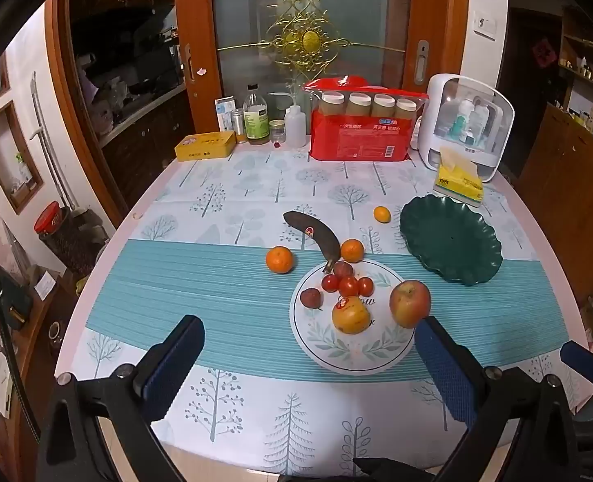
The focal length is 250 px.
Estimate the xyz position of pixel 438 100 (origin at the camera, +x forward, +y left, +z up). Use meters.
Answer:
(0.498, -0.362, 0.366)

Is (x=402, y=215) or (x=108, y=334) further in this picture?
(x=402, y=215)

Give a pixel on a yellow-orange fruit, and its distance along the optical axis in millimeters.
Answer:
(351, 315), 310 millimeters

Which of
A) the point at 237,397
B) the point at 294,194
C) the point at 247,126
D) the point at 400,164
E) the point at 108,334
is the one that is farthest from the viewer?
the point at 247,126

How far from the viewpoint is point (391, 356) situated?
0.311 meters

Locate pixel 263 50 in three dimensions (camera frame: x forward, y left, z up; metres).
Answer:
(0.627, 0.111, 0.605)

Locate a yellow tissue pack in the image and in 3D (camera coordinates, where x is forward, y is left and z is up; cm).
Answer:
(459, 182), at (52.0, -40.4, 14.8)

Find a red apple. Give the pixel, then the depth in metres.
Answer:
(410, 303), 0.312 metres

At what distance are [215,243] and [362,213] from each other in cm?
30.7

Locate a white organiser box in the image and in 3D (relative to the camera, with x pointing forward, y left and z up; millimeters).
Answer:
(463, 125), at (543, -471, 335)

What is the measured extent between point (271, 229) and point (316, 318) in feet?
0.674

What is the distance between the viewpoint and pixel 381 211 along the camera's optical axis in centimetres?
48.3

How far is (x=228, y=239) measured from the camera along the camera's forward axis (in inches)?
18.76

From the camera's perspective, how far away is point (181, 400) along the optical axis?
0.272 m

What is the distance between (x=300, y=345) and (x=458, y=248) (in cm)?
36.1

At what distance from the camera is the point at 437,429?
225 mm

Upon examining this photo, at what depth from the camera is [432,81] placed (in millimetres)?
515

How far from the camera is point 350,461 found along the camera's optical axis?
21.4 centimetres

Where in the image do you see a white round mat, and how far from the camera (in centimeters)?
(348, 349), 32.4 centimeters

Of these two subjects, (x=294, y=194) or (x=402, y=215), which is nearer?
(x=402, y=215)

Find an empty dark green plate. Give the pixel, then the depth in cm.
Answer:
(450, 239), 45.0 cm

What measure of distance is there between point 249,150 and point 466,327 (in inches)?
28.35

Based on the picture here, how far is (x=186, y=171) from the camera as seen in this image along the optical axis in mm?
671
